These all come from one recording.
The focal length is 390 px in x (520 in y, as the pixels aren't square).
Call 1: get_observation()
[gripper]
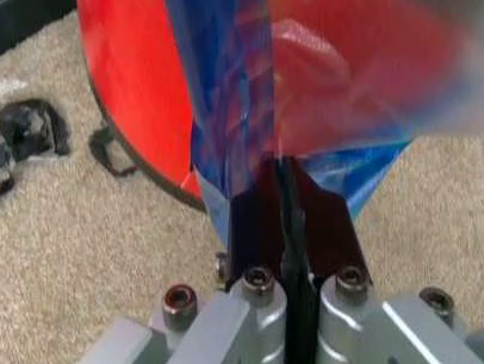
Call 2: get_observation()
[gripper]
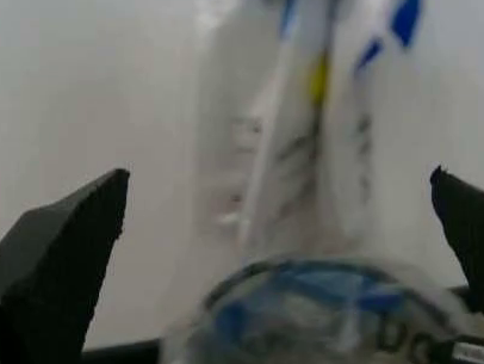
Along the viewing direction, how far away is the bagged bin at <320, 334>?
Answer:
36.1 centimetres
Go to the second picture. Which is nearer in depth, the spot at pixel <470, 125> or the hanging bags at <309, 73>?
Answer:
the hanging bags at <309, 73>
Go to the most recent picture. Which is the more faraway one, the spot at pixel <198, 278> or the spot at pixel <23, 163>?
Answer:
the spot at pixel <198, 278>
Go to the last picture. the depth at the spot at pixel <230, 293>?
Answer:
34.9 centimetres
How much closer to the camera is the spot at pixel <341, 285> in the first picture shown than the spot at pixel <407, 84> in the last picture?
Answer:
45.5 centimetres
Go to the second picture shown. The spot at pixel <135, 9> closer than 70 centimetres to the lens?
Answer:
yes
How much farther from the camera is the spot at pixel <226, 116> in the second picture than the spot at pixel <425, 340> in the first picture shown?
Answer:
40.6 centimetres
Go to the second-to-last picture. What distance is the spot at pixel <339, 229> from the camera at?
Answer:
11.2 centimetres
